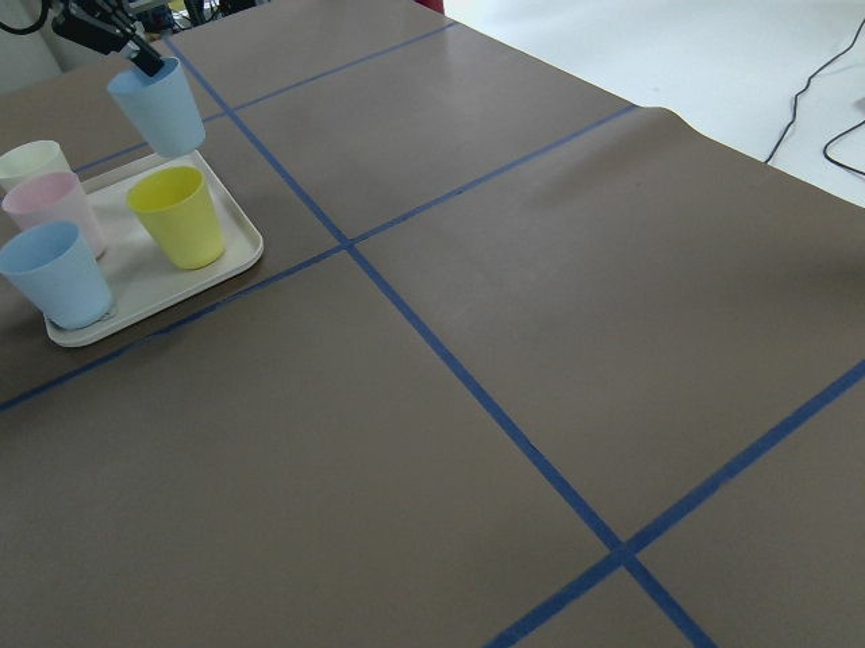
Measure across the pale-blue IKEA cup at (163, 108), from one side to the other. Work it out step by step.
Real size ≈ 6.9 cm
Edge pixels: (129, 121), (193, 97)
Apparent size = √((193 - 129)² + (121 - 97)²) = 68 px
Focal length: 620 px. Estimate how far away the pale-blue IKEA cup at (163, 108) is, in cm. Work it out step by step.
Distance = focal length · real size / apparent size = 620 · 6.9 / 68 = 62.9 cm
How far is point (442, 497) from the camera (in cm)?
43.0
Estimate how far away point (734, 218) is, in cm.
58.9
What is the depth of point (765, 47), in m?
1.030
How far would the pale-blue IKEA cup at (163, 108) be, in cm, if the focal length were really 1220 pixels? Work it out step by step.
Distance = focal length · real size / apparent size = 1220 · 6.9 / 68 = 123.8 cm
